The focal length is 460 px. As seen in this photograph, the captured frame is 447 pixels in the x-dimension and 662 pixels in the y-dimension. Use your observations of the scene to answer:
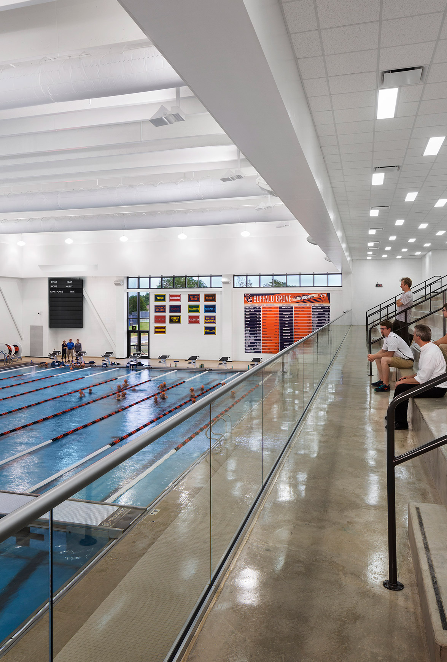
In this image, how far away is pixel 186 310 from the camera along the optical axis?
80.9 ft

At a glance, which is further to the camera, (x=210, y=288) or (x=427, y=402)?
(x=210, y=288)

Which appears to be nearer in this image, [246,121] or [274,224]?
[246,121]

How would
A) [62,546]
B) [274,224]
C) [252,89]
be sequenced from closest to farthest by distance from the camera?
[62,546], [252,89], [274,224]

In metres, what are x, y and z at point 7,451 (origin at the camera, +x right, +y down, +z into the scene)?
(-4.79, 2.66, 10.19)

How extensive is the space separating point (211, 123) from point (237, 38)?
261 inches

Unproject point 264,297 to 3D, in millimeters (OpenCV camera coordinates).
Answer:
(2117, -1720, 23877)

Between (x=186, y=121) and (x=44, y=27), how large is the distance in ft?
13.0

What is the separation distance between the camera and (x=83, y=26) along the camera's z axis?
239 inches

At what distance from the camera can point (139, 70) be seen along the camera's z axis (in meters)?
6.31

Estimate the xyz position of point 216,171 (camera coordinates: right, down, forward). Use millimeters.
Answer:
(-213, -4865, 14180)

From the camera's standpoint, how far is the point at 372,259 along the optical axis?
83.0 ft

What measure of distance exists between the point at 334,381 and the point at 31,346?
852 inches

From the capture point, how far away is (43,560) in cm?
131

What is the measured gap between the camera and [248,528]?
10.6 feet

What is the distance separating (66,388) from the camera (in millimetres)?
17647

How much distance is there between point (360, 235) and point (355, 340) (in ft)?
14.3

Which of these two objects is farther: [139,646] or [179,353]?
[179,353]

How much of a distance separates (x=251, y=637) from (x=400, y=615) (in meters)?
0.78

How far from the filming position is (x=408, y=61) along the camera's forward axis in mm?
4857

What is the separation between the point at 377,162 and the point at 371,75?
3314 millimetres

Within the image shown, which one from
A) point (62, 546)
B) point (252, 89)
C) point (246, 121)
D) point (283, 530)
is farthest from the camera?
point (246, 121)

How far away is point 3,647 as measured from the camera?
1206 millimetres
